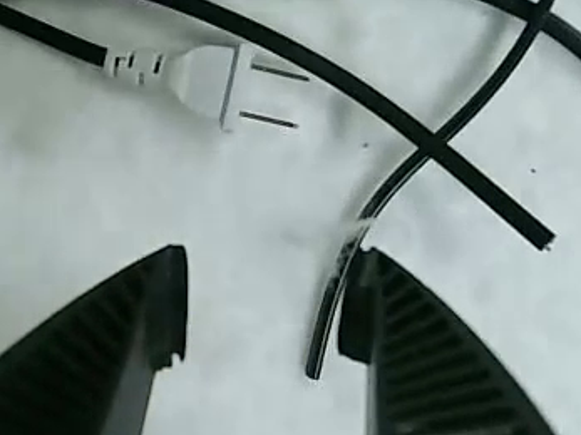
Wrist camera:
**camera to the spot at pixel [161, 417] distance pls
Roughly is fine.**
about 8 in

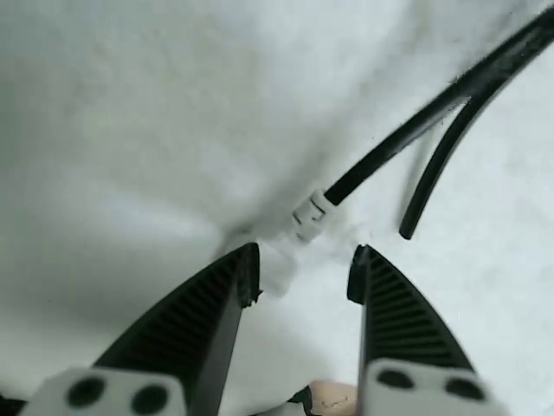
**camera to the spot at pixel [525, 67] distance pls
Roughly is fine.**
about 4 in

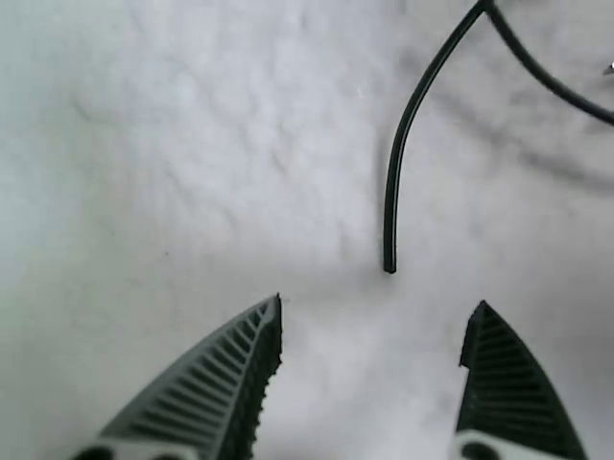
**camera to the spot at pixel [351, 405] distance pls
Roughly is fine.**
about 6 in

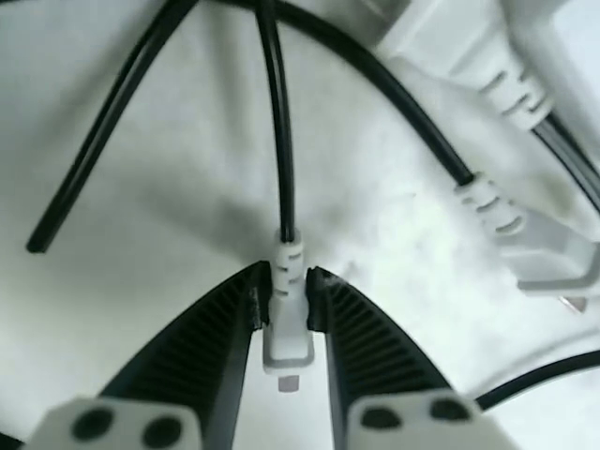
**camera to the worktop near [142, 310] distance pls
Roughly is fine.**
about 5 in

